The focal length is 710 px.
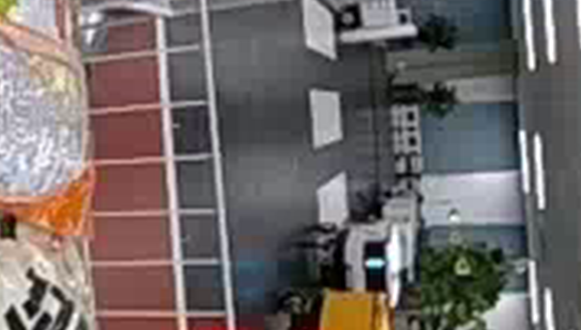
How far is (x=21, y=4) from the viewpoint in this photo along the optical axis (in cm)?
24.8

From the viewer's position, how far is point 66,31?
11.54 inches

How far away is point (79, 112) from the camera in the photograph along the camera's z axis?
0.296m

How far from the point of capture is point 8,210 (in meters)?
0.288

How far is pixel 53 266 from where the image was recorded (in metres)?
0.314

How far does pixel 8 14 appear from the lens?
0.239 m
